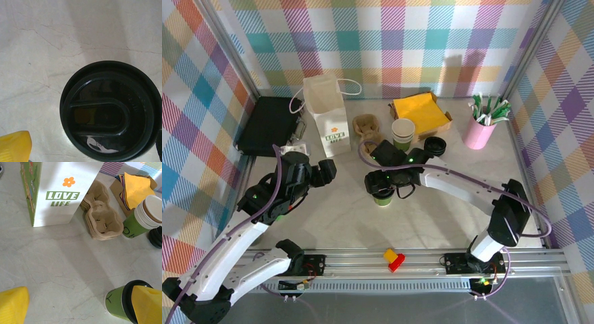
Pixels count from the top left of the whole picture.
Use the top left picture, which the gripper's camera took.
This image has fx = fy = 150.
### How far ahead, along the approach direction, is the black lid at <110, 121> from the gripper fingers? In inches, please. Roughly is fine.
1 in

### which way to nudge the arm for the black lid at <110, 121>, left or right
Right

